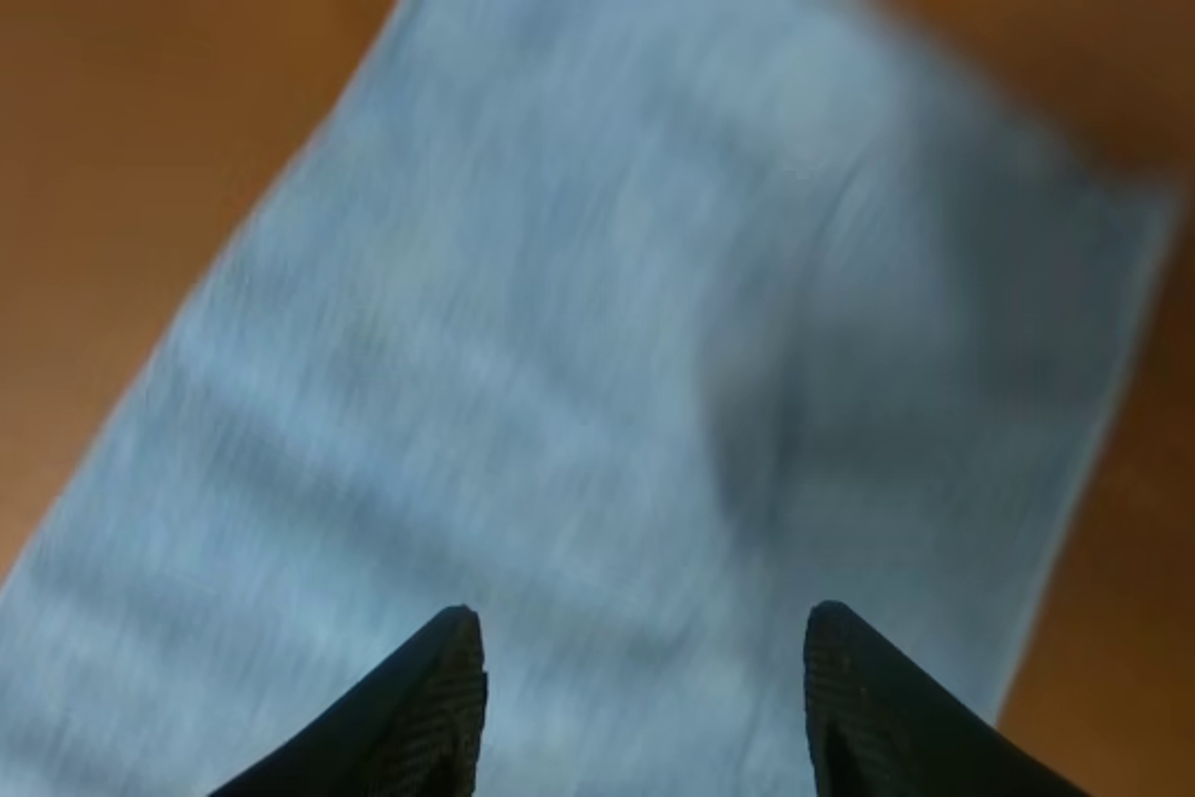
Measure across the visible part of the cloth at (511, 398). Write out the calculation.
Real size: about 26.7 cm
Opposite edges: (125, 398), (1114, 398)
Size in pixels = 1114 - 125 = 989 px
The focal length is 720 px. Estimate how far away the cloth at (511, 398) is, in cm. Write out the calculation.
Distance from the camera = focal length * real size / size in pixels = 720 * 26.7 / 989 = 19.4 cm
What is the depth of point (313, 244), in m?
0.188
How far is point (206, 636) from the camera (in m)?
0.185
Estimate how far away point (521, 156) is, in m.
0.191
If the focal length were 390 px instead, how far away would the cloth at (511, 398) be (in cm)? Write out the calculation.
Distance from the camera = focal length * real size / size in pixels = 390 * 26.7 / 989 = 10.5 cm
